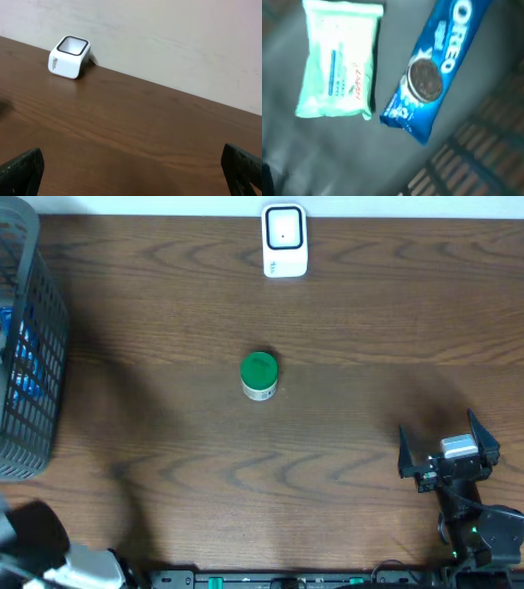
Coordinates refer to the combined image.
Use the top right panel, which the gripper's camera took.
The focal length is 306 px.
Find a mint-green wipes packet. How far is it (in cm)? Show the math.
Position in the image: (340, 58)
Opposite edges: (336, 115), (343, 0)
Apparent span = sqrt((343 - 336)**2 + (115 - 0)**2) = 115 px
Physical span ~ 13.0 cm
Distance = focal length * physical span / apparent span = 306 * 13.0 / 115 = 34.6 cm
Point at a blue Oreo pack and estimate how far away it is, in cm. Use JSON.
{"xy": [438, 54], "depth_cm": 34.7}
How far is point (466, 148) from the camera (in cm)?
29.5
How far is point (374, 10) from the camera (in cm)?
35.1
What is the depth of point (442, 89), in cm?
34.4
